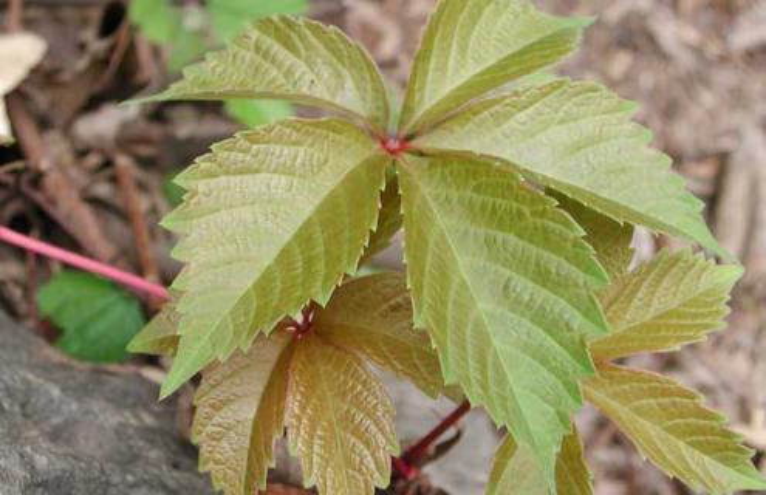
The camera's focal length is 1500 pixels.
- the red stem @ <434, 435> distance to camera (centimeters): 33.6
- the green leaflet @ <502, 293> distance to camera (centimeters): 28.8
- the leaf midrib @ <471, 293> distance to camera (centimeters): 28.7
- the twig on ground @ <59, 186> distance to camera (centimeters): 46.5
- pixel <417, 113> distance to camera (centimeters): 31.3
